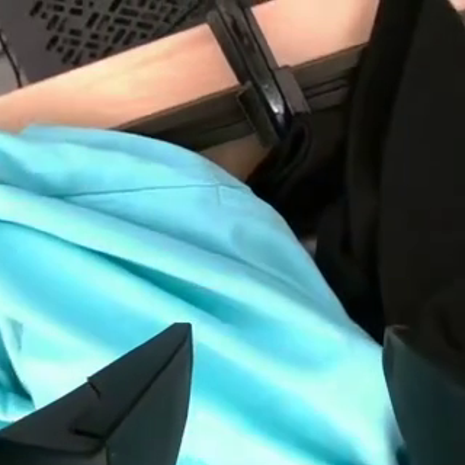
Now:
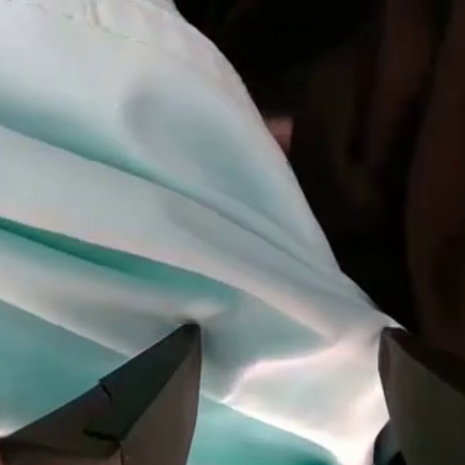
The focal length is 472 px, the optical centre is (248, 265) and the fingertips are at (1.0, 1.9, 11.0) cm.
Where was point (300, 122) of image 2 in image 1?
[319, 241]
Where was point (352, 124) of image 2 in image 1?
[343, 236]
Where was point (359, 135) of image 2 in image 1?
[347, 240]
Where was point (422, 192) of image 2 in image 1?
[386, 270]
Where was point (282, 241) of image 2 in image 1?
[309, 295]
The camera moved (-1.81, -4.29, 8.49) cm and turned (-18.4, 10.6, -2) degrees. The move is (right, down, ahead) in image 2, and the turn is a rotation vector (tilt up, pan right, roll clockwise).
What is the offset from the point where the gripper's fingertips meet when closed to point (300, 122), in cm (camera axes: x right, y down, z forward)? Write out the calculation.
In image 1: (319, 241)
Lens distortion: small
With the camera's turn undone = (319, 241) rotated by (18.4, -10.6, 2) degrees = (236, 83)
Shift in x = 236 - 300 = -64 px
Pixels from centre = 236 - 248 = -12 px
Depth = (focal length * move right - pixels from centre * move ahead) / shift = (472 * (-1.81) - (-12) * 8.49) / (-64) = (-854.32 - (-101.88)) / (-64) = -752.44 / (-64) = 11.8 cm
Right of the camera = (x - centre x) * depth / focal length = (300 - 248) * 11.8 / 472 = 1.3 cm
Down from the camera = (y - centre y) * depth / focal length = (122 - 265) * 11.8 / 472 = -3.6 cm
From the fingertips = (right, down, depth) - fingertips = (1.3, -3.6, 11.8) - (1.0, 1.9, 11.0) = (0.3, -5.5, 0.8) cm
Is that point where the fingertips would close? no
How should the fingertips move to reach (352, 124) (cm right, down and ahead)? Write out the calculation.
In image 1: (343, 236)
Lens distortion: small
With the camera's turn undone = (343, 236) rotated by (18.4, -10.6, 2) degrees = (261, 79)
Shift in x = 261 - 352 = -91 px
Pixels from centre = 261 - 248 = 13 px
Depth = (focal length * move right - pixels from centre * move ahead) / shift = (472 * (-1.81) - 13 * 8.49) / (-91) = (-854.32 - 110.37) / (-91) = -964.69 / (-91) = 10.6 cm
Right of the camera = (x - centre x) * depth / focal length = (352 - 248) * 10.6 / 472 = 2.3 cm
Down from the camera = (y - centre y) * depth / focal length = (124 - 265) * 10.6 / 472 = -3.2 cm
From the fingertips = (right, down, depth) - fingertips = (2.3, -3.2, 10.6) - (1.0, 1.9, 11.0) = (1.3, -5.1, -0.4) cm
Is that point where the fingertips would close? no
